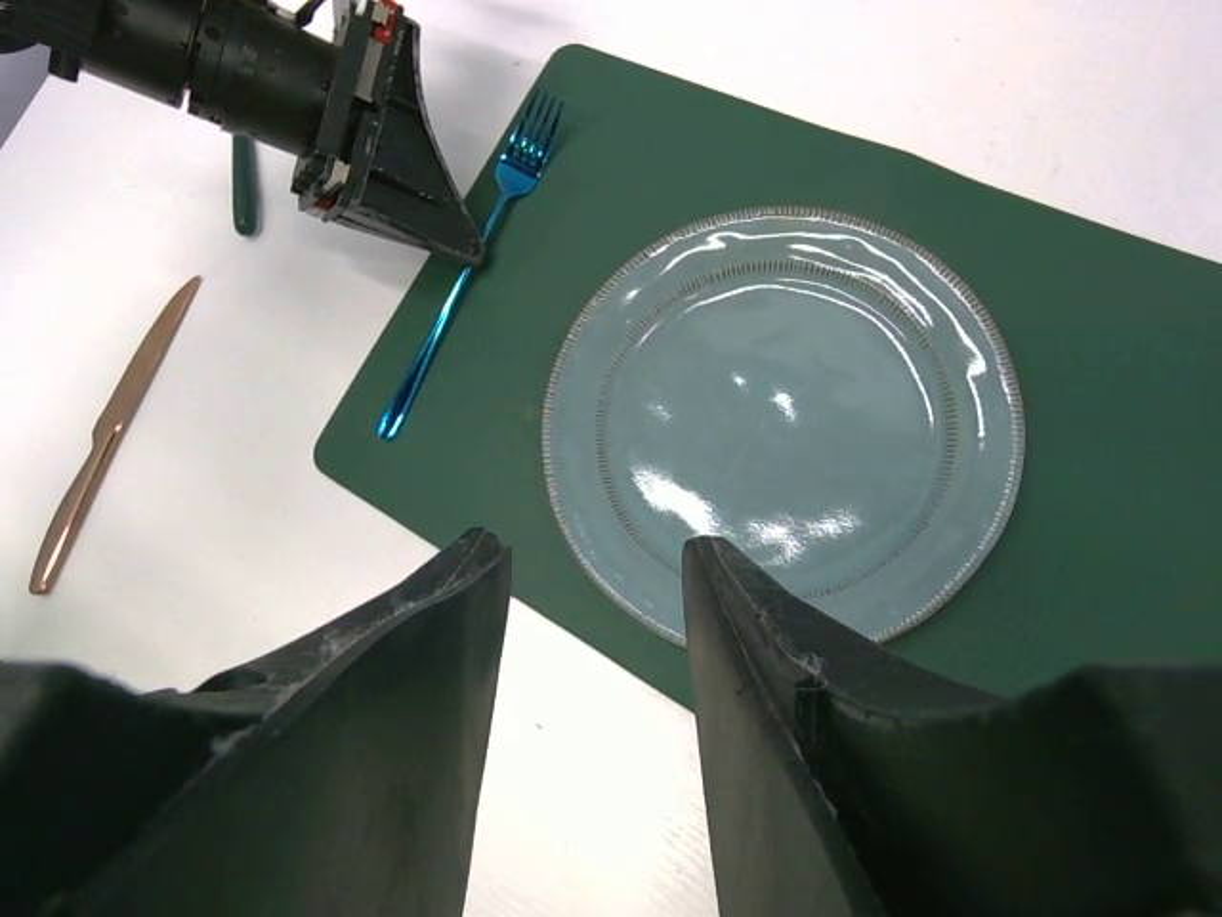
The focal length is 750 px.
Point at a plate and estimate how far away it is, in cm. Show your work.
Position in the image: (783, 383)
Edge pixels: (544, 429), (1021, 420)
Size in the image = sqrt((1021 - 544)^2 + (429 - 420)^2) = 477 px
Physical size: about 22.3 cm
Depth = focal length * physical size / size in the image = 750 * 22.3 / 477 = 35.1 cm
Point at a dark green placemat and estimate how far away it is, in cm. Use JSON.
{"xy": [1104, 564], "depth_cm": 32.6}
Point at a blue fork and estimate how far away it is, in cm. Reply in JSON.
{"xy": [527, 151], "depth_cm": 43.6}
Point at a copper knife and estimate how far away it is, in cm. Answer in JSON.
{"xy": [121, 409], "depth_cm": 47.2}
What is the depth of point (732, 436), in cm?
37.0
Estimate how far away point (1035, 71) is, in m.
0.39
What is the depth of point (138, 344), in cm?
48.2
